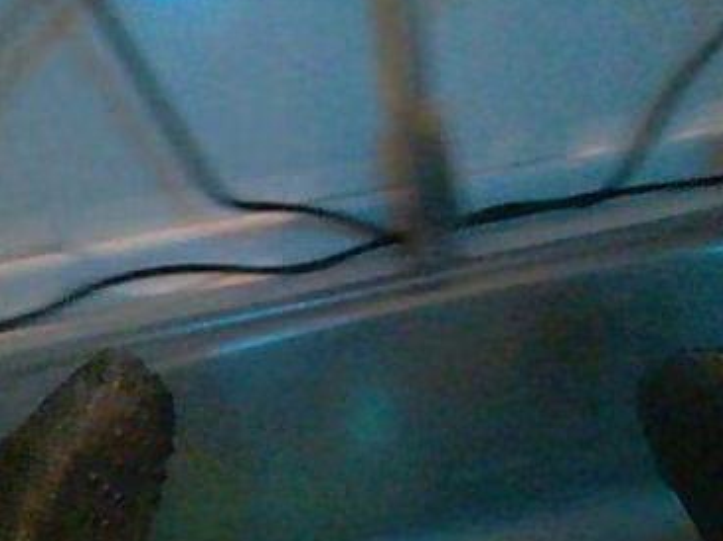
Q: Could you estimate how far point (398, 137) is from the camera? Report lengths in cm. Return JSON.
A: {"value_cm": 49.6}
Q: Please compare point (544, 121) and point (76, 338) and say which is nearer to the camera. Return JSON.
A: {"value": "point (76, 338)"}
Q: Give the depth of point (658, 384) relative to the camera. Report lengths in cm. Return JSON.
A: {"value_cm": 10.1}
Q: Can you tell how far point (563, 265) is from the camera? Report lengths in cm. Return JSON.
A: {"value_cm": 46.0}
Q: From where this photo was taken, how far away is point (89, 218)? Report lengths in cm. Return JSON.
A: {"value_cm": 46.6}
Q: Give the 3D distance separating point (89, 218) and point (658, 384). Report lengths in cm. Return JSON.
A: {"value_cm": 41.7}
